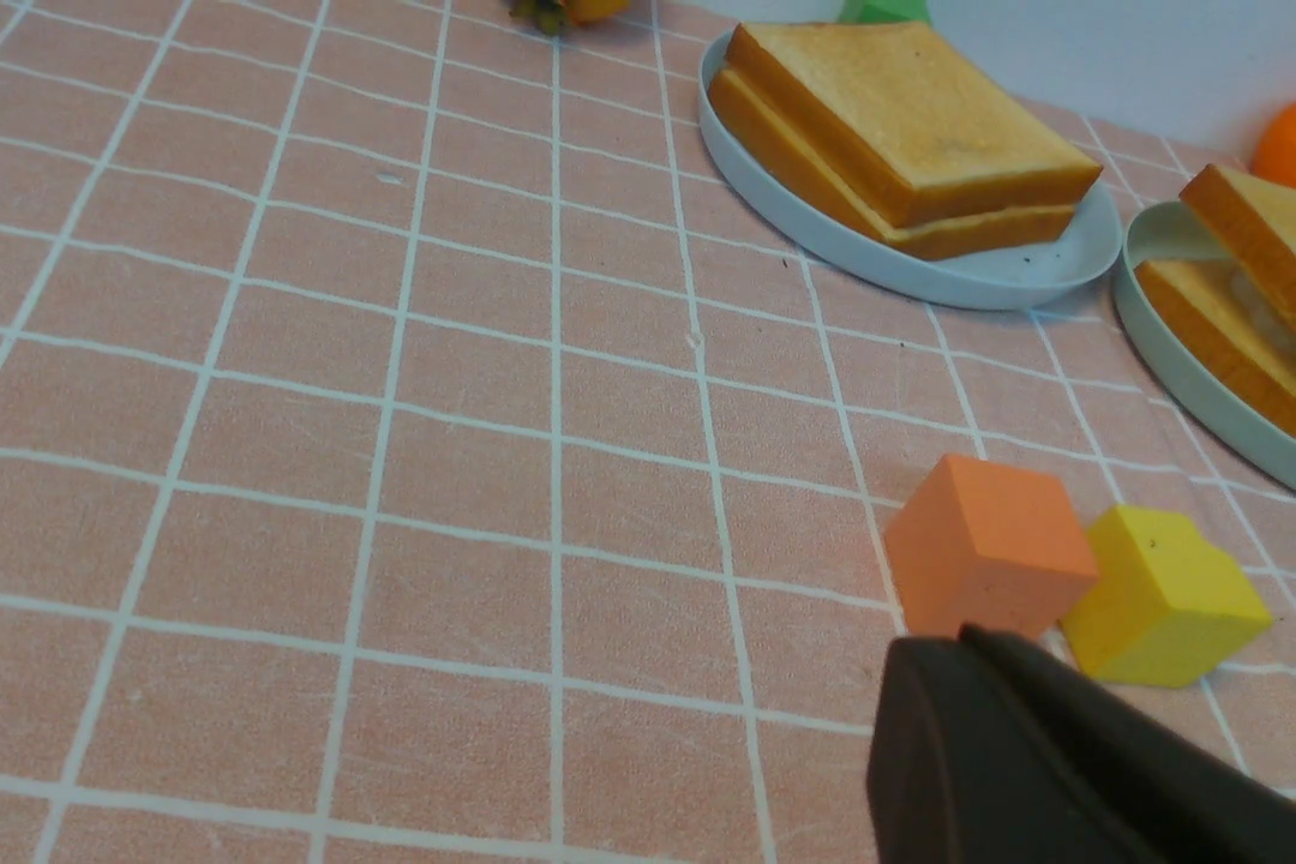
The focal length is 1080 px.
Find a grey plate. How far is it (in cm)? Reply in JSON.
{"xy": [1015, 277], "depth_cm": 46.0}
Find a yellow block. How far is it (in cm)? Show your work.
Location: (1170, 613)
Endpoints: (1092, 524), (1201, 674)
Size in pixels = sqrt((1201 - 1092)**2 + (674 - 524)**2) = 185 px
True size ~ 5.2 cm
Distance from the camera = focal length * true size / size in pixels = 1080 * 5.2 / 185 = 30.4 cm
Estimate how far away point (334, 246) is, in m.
0.353
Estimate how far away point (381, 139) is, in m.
0.408
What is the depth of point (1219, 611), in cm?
29.1
